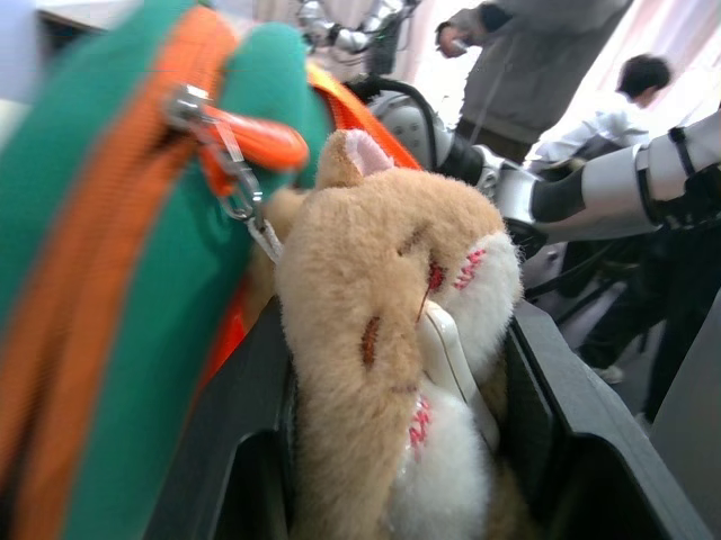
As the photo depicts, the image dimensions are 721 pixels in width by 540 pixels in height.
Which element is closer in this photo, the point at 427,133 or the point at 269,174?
the point at 269,174

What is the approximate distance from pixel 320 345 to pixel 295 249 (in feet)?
0.055

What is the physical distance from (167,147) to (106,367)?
0.047 m

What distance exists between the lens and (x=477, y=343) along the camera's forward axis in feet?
0.245

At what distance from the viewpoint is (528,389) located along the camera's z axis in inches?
2.73

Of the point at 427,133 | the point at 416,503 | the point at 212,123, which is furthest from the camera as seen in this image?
the point at 427,133

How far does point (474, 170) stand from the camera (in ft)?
1.054

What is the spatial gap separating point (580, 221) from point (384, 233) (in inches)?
12.44

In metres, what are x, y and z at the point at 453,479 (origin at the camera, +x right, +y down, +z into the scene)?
(0.014, 0.030, 0.064)

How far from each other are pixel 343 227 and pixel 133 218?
0.047 metres

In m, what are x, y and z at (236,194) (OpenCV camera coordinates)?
(-0.026, -0.016, 0.094)

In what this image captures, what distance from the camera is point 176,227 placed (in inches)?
3.62

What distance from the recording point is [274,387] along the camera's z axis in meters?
0.063

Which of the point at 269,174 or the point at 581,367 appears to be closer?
the point at 581,367

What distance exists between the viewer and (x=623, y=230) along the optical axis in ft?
1.085

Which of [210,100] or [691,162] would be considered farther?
[691,162]

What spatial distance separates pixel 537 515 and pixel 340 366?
0.039 metres

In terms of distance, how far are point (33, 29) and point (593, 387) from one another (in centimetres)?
112.6

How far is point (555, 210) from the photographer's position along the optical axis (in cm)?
34.3

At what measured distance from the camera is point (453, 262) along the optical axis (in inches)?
2.97

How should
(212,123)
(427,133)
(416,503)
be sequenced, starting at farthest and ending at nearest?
(427,133), (212,123), (416,503)

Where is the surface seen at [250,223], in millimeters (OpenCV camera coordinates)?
(-24, -10, 95)

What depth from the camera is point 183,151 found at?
9.5cm
